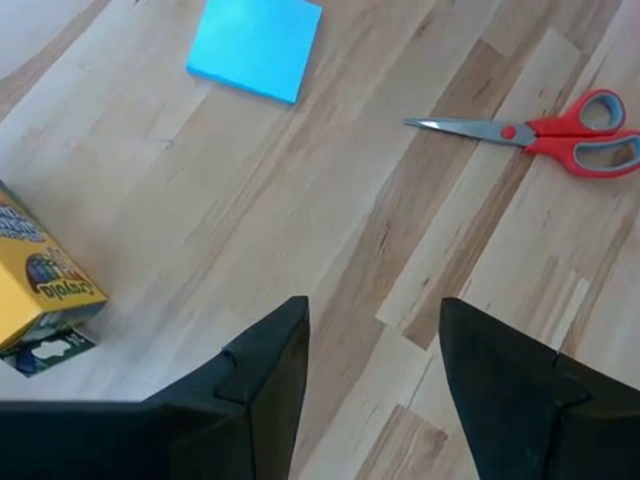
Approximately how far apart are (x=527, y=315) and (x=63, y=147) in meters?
0.34

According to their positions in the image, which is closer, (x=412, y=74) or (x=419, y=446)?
(x=419, y=446)

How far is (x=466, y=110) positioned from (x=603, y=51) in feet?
0.48

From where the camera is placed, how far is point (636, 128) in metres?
0.35

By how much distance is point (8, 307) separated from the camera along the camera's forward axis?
200mm

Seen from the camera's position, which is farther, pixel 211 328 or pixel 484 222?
pixel 484 222

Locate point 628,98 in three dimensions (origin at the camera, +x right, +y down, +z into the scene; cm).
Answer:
(26.4, -12.2, 35.3)

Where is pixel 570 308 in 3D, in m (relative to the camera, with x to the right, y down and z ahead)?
(0.193, 0.053, 0.321)

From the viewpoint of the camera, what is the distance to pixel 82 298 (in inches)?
9.57

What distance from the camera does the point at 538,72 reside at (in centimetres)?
34.4

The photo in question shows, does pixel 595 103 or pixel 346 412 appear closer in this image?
pixel 346 412

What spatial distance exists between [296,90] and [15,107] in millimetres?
180

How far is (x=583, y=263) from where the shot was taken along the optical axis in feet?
1.07

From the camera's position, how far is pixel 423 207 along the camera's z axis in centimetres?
31.4

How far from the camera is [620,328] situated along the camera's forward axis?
0.32m

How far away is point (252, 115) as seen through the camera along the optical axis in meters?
0.30

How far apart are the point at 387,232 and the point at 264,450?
0.823 feet

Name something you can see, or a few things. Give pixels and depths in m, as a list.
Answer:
- red-handled scissors [554, 134]: 0.329 m
- light-blue notepad [258, 48]: 0.307 m
